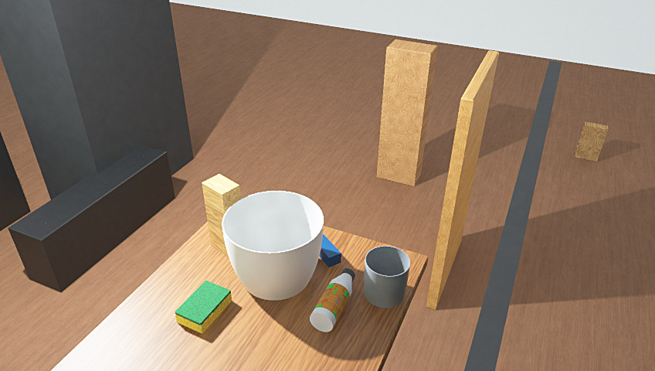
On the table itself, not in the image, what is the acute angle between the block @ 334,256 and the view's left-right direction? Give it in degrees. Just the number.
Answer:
59
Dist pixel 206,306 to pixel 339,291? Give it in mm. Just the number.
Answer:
261
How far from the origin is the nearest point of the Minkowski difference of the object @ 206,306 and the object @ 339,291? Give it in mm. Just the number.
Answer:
174
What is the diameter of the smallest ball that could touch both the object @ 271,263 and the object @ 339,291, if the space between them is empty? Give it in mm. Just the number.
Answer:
41
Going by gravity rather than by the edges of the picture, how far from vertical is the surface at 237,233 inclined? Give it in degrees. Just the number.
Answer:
9
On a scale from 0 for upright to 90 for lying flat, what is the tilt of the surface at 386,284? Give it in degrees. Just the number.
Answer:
1
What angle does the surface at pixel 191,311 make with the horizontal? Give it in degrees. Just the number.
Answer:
0
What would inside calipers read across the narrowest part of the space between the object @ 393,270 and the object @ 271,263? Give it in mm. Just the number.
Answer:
92
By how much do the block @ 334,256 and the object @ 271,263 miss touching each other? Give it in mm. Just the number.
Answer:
26
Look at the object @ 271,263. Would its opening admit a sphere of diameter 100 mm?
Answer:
Yes
